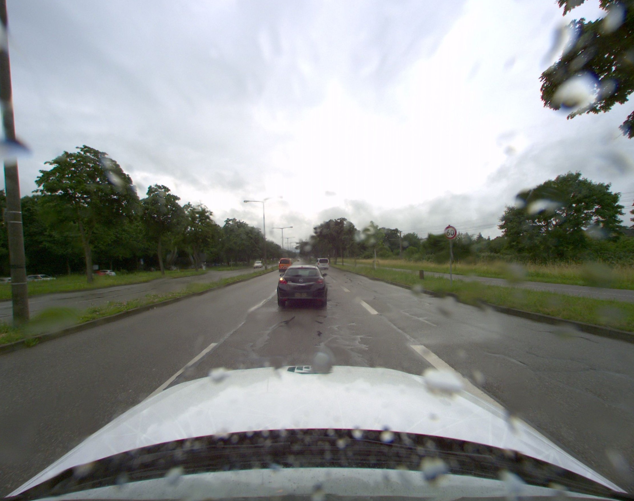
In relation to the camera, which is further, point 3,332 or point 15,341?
point 3,332

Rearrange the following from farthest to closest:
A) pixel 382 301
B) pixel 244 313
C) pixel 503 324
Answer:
pixel 382 301, pixel 244 313, pixel 503 324

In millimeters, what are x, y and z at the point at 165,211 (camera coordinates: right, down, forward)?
(-17898, -4462, 31945)

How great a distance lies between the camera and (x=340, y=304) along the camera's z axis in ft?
31.7

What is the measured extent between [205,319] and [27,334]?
3.39m

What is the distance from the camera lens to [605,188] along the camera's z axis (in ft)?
104

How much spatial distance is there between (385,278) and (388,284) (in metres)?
2.95

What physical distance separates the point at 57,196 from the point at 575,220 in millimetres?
50525

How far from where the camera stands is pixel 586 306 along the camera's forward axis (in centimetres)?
745

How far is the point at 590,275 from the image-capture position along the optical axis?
1438cm

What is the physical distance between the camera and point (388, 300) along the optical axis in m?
10.8

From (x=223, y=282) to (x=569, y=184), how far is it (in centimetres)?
3997

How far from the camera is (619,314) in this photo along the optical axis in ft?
21.0

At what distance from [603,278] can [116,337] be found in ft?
62.7

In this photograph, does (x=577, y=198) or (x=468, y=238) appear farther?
(x=468, y=238)

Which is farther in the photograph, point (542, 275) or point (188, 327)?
point (542, 275)

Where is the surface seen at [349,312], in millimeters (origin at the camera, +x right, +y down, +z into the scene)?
(934, 1812, 8028)

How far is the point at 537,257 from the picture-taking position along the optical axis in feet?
117

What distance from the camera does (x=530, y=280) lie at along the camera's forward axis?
1519cm

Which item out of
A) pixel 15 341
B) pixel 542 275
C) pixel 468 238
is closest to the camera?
pixel 15 341

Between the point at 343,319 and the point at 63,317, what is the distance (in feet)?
21.9

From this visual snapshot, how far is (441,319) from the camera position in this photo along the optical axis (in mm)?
7282

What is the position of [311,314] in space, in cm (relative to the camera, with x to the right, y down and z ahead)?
(-17, 188, 803)
